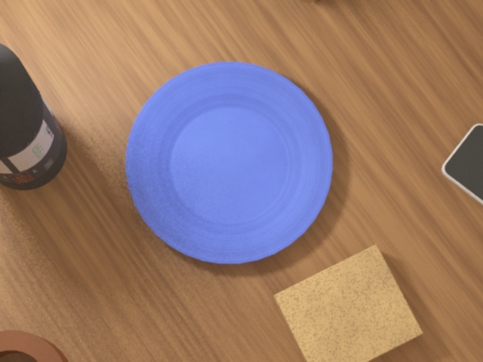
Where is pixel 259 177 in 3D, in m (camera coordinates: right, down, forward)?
(0.018, -0.004, 1.199)

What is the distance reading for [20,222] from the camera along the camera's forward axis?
46.96 inches

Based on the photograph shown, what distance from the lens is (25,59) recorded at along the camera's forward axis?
48.31 inches

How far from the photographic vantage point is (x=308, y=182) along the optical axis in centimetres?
118.9

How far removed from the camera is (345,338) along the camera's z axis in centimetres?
114.2

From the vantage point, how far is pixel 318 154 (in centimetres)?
119.1

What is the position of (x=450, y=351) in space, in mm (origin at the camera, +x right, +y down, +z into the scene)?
(210, 171, 1169)

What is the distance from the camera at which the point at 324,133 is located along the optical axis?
3.905 ft

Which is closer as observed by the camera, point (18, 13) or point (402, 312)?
point (402, 312)

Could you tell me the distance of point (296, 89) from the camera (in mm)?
1199

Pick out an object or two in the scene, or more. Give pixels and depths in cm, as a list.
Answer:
- box (348, 311): 114.7 cm

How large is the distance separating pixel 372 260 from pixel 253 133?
0.182m

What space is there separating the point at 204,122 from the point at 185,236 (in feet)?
0.406

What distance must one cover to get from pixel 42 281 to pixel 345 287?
0.307 meters

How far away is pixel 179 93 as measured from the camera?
120.4 centimetres

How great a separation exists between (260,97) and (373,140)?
0.126 meters
